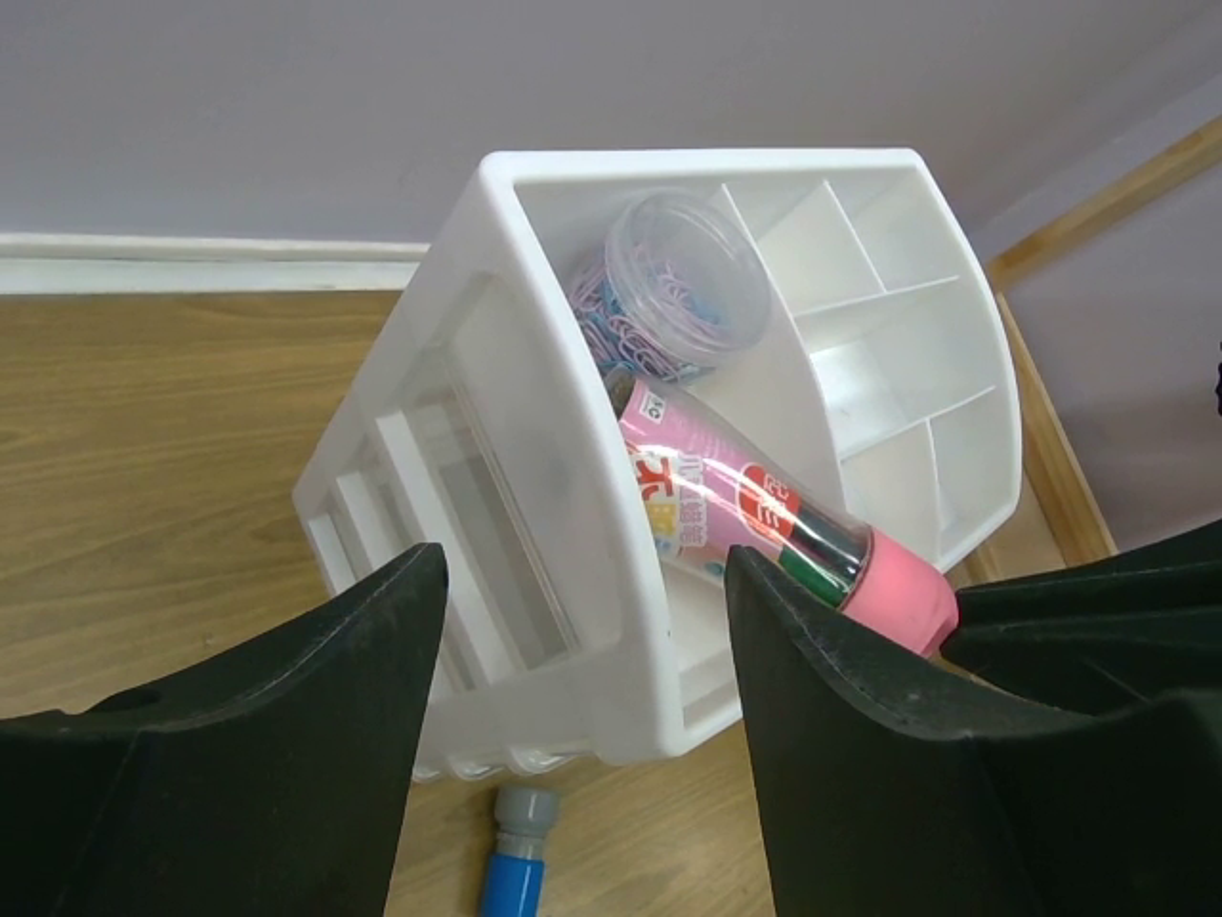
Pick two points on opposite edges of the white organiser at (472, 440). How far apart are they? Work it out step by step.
Real span: about 34.1 cm
Edge pixels: (326, 577), (979, 270)
Span in the image = sqrt((979 - 326)^2 + (577 - 270)^2) = 722 px
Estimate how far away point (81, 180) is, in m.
0.361
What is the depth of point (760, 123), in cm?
50.7
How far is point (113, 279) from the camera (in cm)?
39.3
